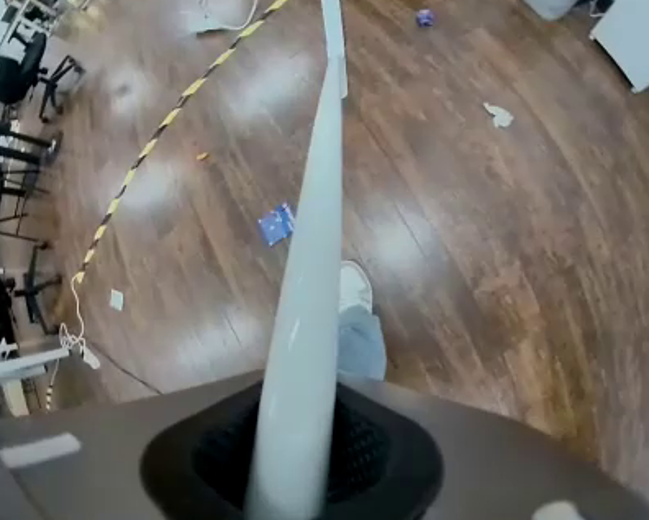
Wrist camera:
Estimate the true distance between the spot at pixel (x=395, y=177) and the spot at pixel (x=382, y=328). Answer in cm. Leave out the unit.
44.9

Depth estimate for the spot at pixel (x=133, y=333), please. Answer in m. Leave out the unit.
0.956

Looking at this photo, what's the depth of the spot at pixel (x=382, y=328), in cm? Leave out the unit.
72.3

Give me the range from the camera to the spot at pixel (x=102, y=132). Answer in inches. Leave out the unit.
39.8

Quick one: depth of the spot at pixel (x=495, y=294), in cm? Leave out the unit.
65.1

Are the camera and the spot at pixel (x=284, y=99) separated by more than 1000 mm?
no

